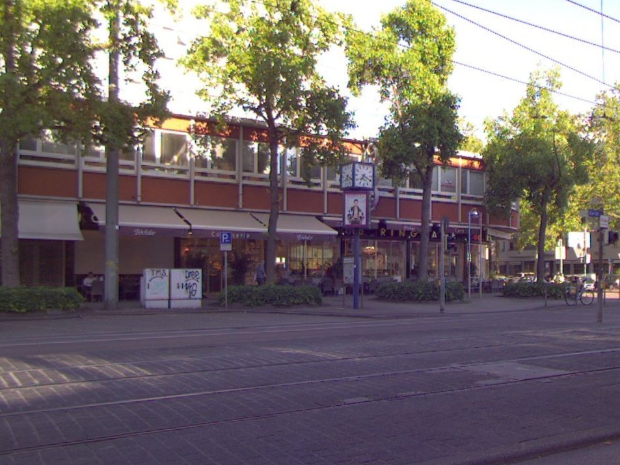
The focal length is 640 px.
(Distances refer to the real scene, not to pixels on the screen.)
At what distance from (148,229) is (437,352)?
1816cm

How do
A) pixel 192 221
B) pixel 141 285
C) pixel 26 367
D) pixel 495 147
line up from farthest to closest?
pixel 495 147, pixel 192 221, pixel 141 285, pixel 26 367

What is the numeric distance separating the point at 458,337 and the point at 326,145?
15847 millimetres

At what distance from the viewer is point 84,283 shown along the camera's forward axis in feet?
91.5

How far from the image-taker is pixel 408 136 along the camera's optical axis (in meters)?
28.7

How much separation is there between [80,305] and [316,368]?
1673 centimetres

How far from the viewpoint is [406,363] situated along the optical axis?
29.6 feet

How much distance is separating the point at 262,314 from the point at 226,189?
31.9 ft

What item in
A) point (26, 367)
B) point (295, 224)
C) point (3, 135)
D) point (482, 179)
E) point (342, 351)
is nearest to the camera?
point (26, 367)

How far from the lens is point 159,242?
99.8 feet

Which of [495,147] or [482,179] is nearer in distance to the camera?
[495,147]

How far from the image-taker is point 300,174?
2832 cm

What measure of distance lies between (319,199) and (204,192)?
5876 millimetres

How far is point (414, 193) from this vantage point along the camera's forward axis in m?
35.4

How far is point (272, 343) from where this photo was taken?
11688 millimetres

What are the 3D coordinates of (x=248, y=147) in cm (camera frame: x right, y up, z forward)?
(-279, 383, 3084)

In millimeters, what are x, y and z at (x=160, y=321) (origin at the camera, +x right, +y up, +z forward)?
(-4361, -2548, 19579)

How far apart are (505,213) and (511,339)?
23.0 m

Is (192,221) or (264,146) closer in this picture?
(192,221)

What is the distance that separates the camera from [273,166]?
26947 millimetres

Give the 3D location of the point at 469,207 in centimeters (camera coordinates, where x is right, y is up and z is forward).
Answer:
(949, 145, 3738)

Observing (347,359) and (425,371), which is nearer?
(425,371)

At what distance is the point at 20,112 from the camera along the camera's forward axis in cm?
1985
